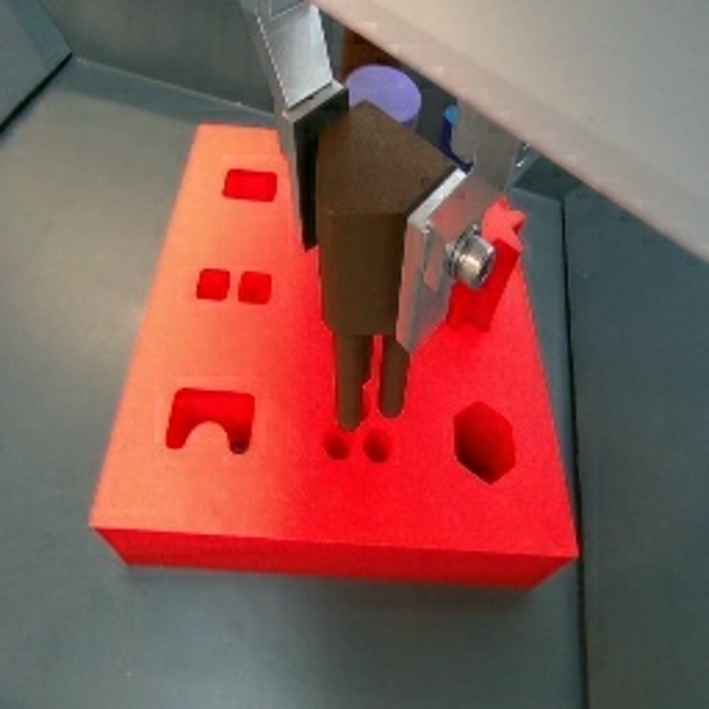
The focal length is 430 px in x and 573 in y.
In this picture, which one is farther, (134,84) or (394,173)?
(134,84)

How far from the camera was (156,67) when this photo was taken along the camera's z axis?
418mm

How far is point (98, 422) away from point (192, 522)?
11.2 centimetres

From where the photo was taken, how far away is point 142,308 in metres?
0.306

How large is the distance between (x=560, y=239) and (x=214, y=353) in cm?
30.1

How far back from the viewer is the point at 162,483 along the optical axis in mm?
204

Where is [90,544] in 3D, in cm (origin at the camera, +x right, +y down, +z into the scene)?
(-14.2, 7.9, 23.6)

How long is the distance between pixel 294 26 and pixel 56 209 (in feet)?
0.991

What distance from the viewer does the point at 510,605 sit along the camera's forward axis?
0.241 meters

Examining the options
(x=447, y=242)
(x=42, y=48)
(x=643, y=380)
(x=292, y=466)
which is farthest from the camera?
(x=42, y=48)

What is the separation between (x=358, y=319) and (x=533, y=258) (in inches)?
10.69

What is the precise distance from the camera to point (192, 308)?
248 mm

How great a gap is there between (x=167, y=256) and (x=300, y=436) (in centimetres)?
12.3

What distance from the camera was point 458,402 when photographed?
23.7 centimetres

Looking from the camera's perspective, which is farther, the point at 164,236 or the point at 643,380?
the point at 164,236

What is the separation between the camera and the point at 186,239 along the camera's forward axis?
27.1 centimetres

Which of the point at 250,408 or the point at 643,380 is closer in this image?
the point at 250,408

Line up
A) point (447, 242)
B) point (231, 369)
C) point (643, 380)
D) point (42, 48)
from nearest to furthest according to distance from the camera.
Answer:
point (447, 242), point (231, 369), point (643, 380), point (42, 48)

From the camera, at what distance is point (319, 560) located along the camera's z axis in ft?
0.721

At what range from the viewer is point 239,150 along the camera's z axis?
0.312 metres

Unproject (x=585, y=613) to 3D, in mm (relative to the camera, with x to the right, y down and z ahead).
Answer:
(132, 108, 237)

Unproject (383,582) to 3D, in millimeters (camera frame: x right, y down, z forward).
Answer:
(21, 96, 241)
